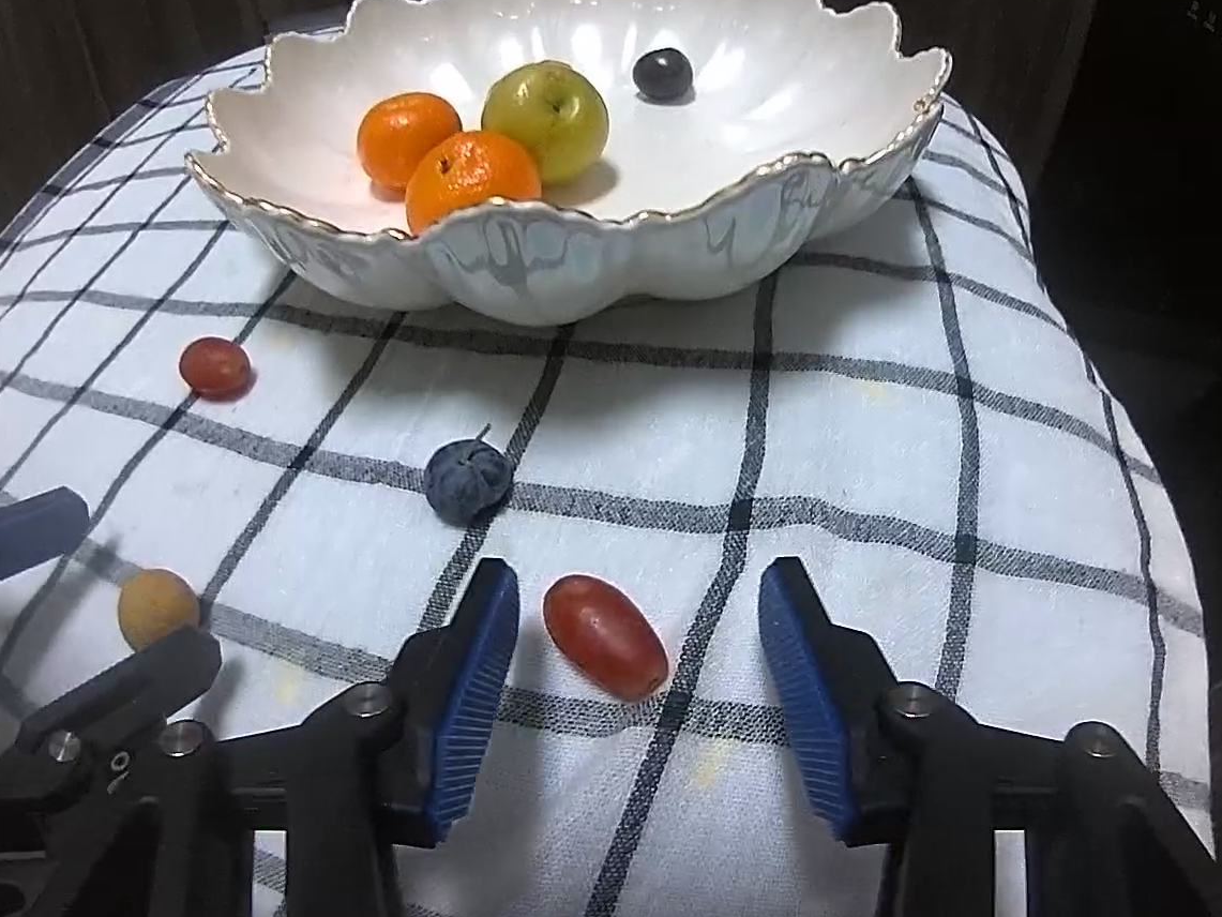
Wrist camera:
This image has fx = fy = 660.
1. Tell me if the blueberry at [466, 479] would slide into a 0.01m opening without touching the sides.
no
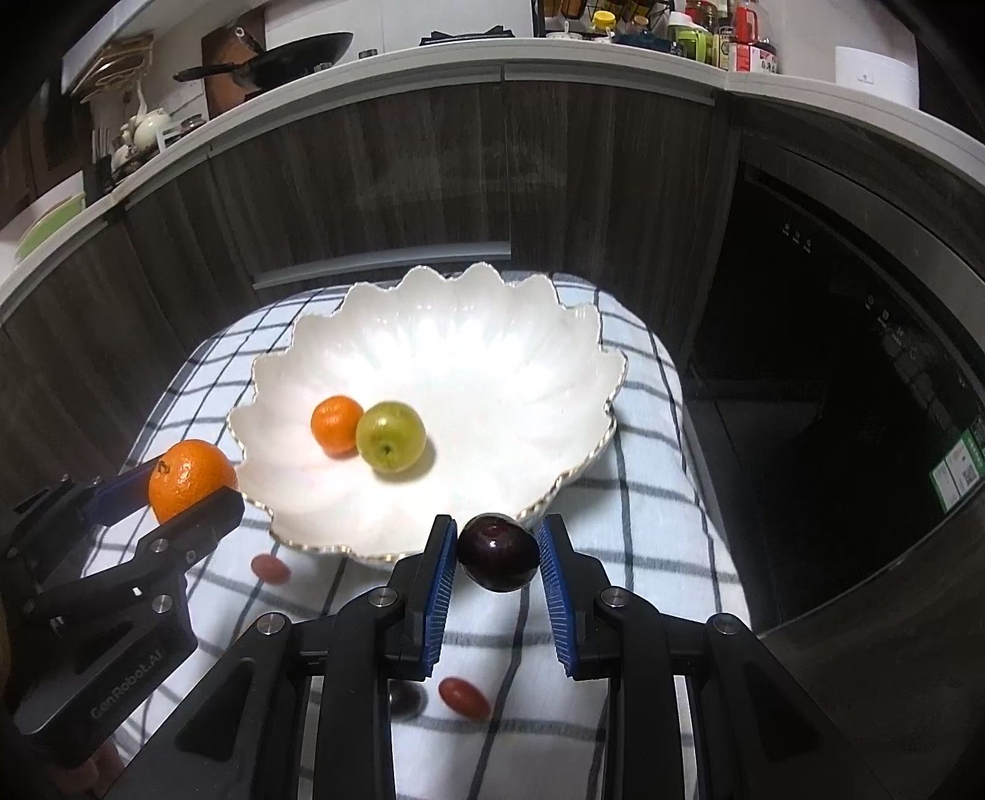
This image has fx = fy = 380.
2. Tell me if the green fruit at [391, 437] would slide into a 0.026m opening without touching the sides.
no
